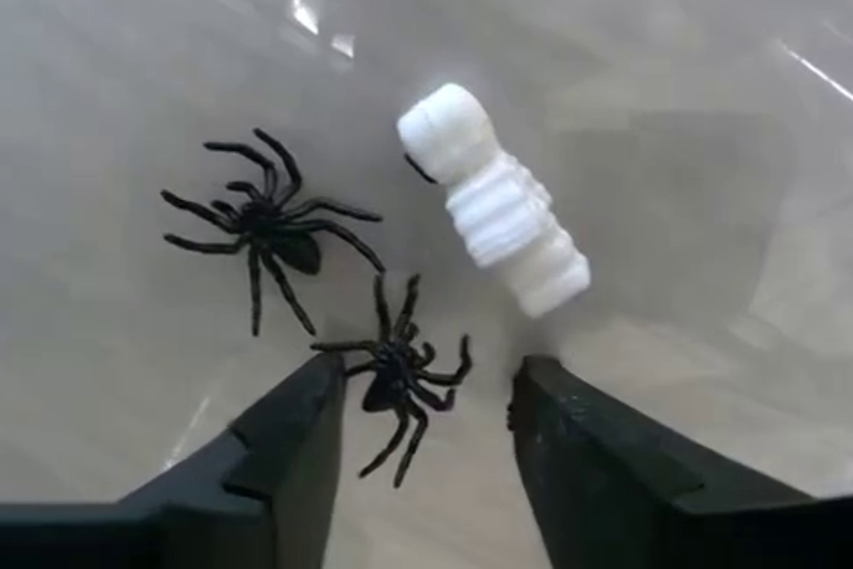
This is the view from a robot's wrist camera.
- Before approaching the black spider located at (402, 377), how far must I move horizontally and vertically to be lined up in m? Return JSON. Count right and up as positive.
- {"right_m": -0.008, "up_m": 0.008}
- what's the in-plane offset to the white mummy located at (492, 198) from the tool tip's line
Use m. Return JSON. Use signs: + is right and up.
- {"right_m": 0.004, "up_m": 0.038}
